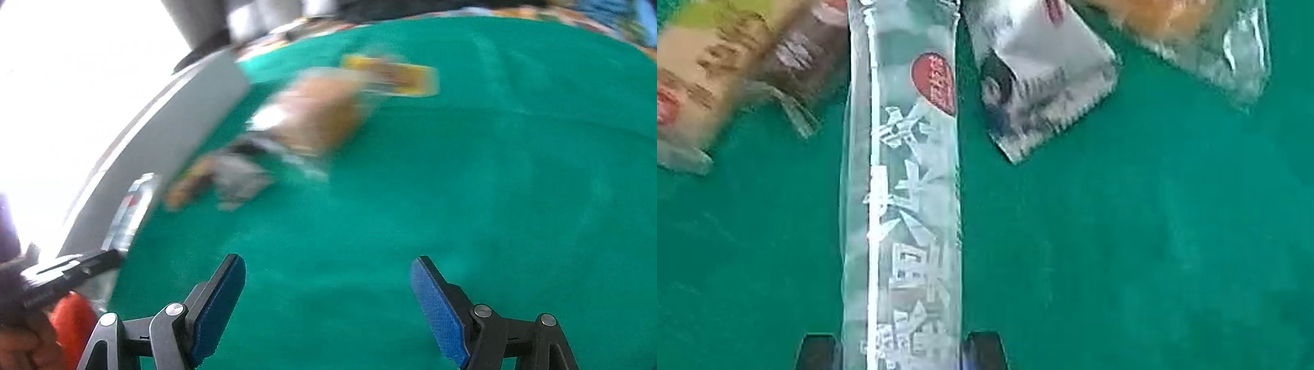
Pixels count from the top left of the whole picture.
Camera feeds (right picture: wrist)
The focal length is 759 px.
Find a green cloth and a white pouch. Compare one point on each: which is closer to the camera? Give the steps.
Green cloth: at (1256, 179), depth ≈ 25.7 cm
White pouch: at (1041, 57), depth ≈ 23.3 cm
Compare the depths: 23.3 < 25.7
Closer: white pouch
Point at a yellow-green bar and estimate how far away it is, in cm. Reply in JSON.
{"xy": [704, 57], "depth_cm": 21.8}
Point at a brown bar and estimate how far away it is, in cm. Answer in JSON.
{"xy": [808, 45], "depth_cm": 22.7}
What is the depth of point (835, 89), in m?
0.23
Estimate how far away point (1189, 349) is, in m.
0.21
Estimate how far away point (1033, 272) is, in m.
0.21
